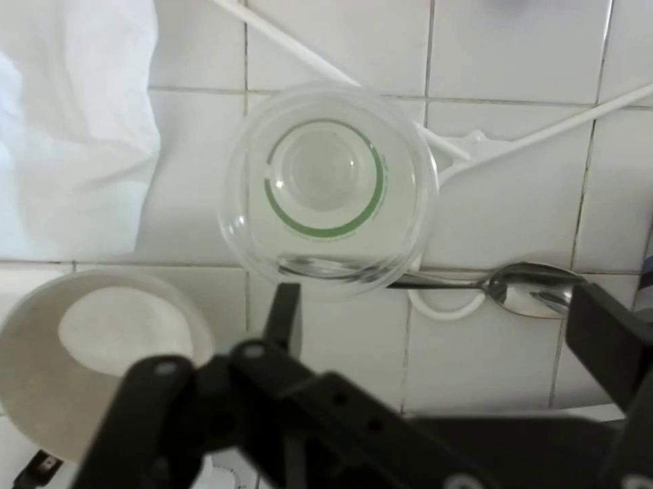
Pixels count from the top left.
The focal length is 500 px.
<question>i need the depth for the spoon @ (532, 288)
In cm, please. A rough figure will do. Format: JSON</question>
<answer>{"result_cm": 33}</answer>
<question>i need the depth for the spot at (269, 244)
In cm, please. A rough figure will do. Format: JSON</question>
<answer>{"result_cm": 33}</answer>
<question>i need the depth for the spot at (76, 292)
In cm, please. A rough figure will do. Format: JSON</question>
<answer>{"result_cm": 30}</answer>
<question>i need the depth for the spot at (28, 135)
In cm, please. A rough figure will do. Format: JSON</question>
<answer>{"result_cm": 28}</answer>
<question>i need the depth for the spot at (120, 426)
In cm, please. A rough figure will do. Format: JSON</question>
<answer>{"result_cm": 9}</answer>
